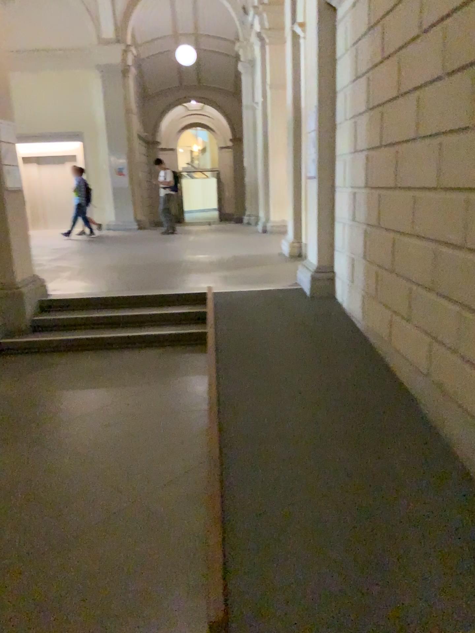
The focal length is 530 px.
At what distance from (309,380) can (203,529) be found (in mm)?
1470

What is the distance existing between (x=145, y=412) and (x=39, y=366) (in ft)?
4.97

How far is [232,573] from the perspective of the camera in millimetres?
2062

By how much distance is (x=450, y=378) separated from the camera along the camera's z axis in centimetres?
271

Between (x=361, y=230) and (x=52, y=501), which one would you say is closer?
(x=52, y=501)

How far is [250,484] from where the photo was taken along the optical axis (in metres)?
2.57

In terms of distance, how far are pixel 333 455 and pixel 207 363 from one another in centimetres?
125

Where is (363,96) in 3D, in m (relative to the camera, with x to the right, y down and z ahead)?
(0.97, -1.63, 4.03)

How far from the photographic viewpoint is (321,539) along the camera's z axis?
2.22m

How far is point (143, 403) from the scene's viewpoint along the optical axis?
383 cm

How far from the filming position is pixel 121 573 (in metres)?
2.15

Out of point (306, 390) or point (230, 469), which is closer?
point (230, 469)

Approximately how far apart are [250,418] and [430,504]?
114cm

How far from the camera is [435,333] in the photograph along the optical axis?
9.51 ft

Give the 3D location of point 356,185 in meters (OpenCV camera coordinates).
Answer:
(0.98, -1.02, 4.32)

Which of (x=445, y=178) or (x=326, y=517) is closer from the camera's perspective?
(x=326, y=517)

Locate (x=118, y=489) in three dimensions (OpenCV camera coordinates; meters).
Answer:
(-0.61, 0.93, 2.74)

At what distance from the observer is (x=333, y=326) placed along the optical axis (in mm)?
4551

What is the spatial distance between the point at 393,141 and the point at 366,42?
1.03 meters

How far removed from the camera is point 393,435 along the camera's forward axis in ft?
9.59

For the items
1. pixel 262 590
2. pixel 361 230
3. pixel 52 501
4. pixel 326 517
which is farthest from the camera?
pixel 361 230

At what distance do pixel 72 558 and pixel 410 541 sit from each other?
1428mm

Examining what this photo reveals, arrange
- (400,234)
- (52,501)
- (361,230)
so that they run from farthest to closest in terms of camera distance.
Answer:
(361,230) → (400,234) → (52,501)
